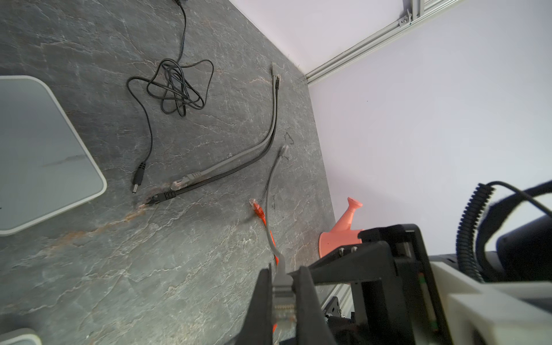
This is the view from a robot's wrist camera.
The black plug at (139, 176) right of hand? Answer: No.
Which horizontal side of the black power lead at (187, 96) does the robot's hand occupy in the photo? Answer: right
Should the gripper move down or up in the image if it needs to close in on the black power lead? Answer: up
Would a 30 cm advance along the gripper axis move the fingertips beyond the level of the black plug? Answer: Yes.
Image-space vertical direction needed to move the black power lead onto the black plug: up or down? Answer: down
